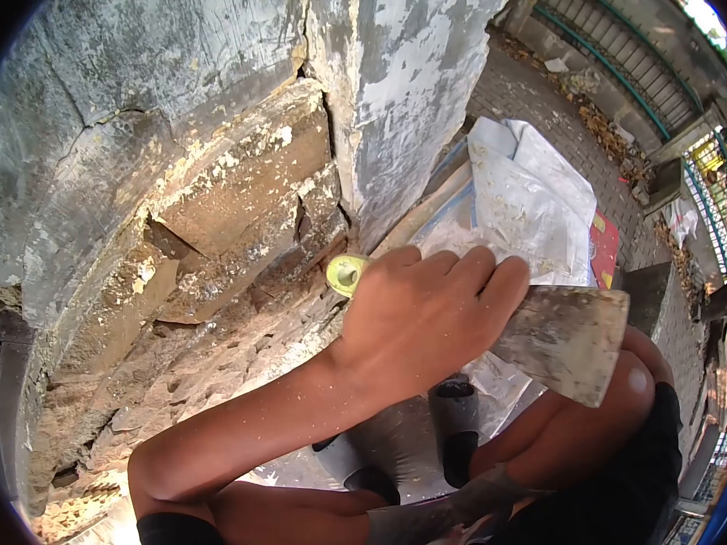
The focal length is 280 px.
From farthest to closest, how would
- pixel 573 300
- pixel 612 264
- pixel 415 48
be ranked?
1. pixel 612 264
2. pixel 415 48
3. pixel 573 300

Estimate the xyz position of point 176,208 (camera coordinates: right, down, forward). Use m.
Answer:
(-0.129, -0.044, 0.159)

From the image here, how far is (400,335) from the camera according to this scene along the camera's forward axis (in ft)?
0.49

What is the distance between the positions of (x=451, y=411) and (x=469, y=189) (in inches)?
18.91

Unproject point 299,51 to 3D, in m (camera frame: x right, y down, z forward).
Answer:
(-0.048, -0.157, 0.149)

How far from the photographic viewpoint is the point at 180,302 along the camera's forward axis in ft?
0.80

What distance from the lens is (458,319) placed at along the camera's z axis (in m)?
0.14

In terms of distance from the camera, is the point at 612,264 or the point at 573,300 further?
the point at 612,264

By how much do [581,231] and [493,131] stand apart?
0.39 m

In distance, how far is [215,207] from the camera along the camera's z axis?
187 millimetres

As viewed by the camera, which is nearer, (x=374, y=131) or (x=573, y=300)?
(x=573, y=300)

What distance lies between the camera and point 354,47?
5.01 inches

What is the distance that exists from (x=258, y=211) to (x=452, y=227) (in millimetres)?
450

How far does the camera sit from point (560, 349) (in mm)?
131

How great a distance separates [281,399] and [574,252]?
29.25 inches

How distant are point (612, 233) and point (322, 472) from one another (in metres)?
1.10

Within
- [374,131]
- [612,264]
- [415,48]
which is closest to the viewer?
[415,48]

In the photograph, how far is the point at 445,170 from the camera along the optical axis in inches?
25.15

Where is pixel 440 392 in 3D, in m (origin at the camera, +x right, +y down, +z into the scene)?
(0.162, 0.255, 0.539)

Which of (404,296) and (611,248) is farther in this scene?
(611,248)

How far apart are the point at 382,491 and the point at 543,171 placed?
0.93 metres

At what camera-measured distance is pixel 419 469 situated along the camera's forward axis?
1.704ft

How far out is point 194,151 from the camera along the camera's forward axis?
6.22 inches
